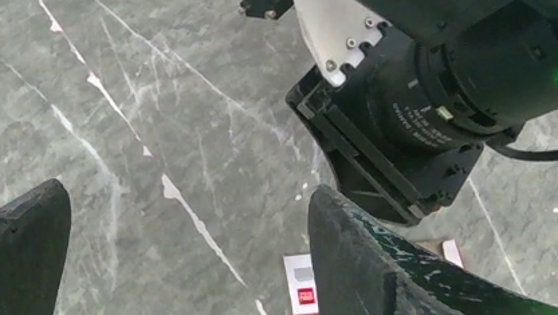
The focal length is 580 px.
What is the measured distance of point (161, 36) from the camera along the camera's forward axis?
1.604 feet

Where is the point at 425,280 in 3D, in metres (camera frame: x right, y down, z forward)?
(0.021, 0.018, 0.090)

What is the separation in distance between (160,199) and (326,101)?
0.552 ft

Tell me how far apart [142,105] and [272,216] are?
13.8 cm

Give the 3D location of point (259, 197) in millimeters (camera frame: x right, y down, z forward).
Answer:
(-15, 28, 418)

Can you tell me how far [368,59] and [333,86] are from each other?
0.024m

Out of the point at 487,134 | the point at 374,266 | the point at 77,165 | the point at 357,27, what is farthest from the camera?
the point at 77,165

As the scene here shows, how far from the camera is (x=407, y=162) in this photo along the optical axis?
30.2 cm

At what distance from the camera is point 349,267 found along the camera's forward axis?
0.361ft

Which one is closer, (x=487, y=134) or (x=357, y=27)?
(x=487, y=134)

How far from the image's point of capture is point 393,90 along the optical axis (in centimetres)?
28.1

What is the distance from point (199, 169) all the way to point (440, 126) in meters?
0.204

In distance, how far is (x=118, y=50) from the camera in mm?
477

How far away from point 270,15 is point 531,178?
24.8 cm

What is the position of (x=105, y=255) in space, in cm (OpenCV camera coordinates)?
(-11.8, 6.6, 38.6)

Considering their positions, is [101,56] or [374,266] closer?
[374,266]

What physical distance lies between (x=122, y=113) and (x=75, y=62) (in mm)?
69

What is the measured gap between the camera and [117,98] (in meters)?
0.453

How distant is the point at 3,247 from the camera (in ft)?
0.323

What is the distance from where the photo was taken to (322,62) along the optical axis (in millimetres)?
298

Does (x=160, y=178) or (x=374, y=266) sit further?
(x=160, y=178)

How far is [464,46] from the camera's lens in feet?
0.780

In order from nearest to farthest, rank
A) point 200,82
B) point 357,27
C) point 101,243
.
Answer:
point 357,27 → point 101,243 → point 200,82
